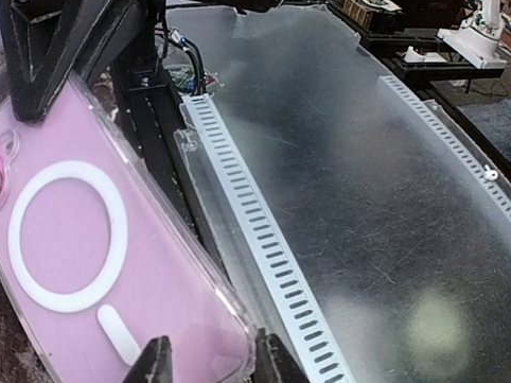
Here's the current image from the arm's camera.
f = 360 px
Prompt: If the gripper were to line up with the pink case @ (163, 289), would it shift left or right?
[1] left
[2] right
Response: 1

